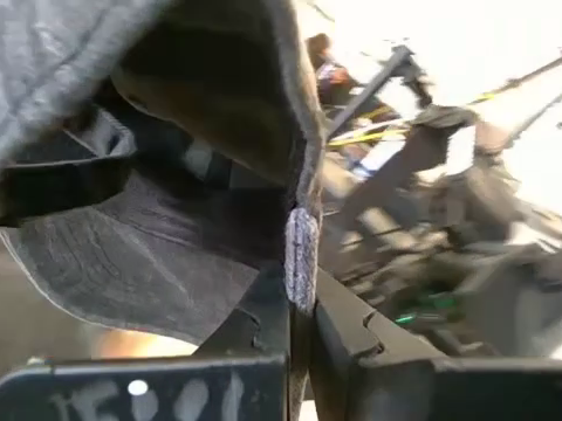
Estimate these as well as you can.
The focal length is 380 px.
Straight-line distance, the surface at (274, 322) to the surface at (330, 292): 0.020 meters.
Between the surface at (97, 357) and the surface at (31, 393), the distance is 0.370 meters.
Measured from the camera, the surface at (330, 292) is 0.087 meters away.
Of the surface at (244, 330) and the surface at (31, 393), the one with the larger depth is the surface at (244, 330).
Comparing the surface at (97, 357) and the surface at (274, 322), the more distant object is the surface at (97, 357).
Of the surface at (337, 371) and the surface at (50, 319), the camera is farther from the surface at (50, 319).
